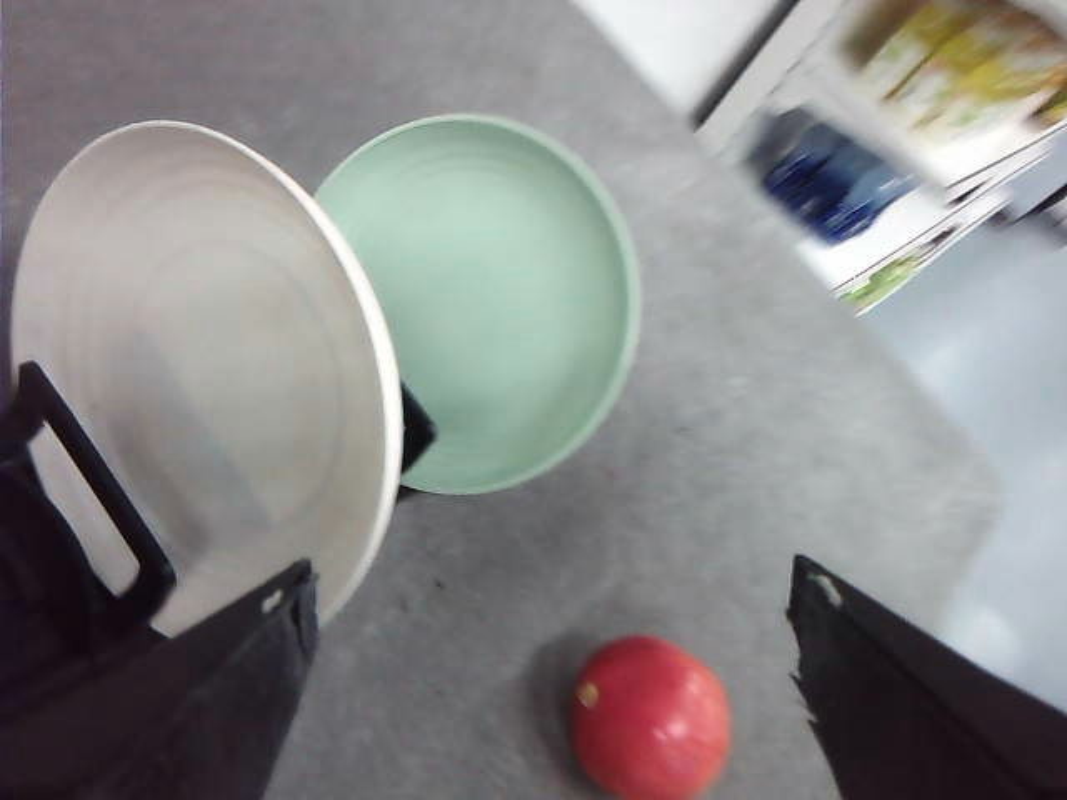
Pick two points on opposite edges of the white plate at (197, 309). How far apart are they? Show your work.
Real span ≈ 20.4 cm
Edges: (97, 142), (340, 605)
Span in the image = √((340 − 97)² + (605 − 142)²) = 523 px
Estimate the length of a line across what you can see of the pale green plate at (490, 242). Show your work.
Real span ≈ 19.8 cm
Edges: (442, 117), (549, 467)
Span in the image = √((549 − 442)² + (467 − 117)²) = 366 px
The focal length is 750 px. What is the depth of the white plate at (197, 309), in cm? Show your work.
Depth = focal length × real span / span in the image = 750 × 20.4 / 523 = 29.3 cm
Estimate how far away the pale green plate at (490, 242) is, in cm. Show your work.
Depth = focal length × real span / span in the image = 750 × 19.8 / 366 = 40.6 cm
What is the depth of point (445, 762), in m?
0.374
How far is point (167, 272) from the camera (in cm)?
32.5
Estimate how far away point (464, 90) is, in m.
0.703
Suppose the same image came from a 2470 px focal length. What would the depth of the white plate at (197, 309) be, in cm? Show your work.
Depth = focal length × real span / span in the image = 2470 × 20.4 / 523 = 96.3 cm
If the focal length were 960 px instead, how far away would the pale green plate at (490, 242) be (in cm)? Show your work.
Depth = focal length × real span / span in the image = 960 × 19.8 / 366 = 51.9 cm
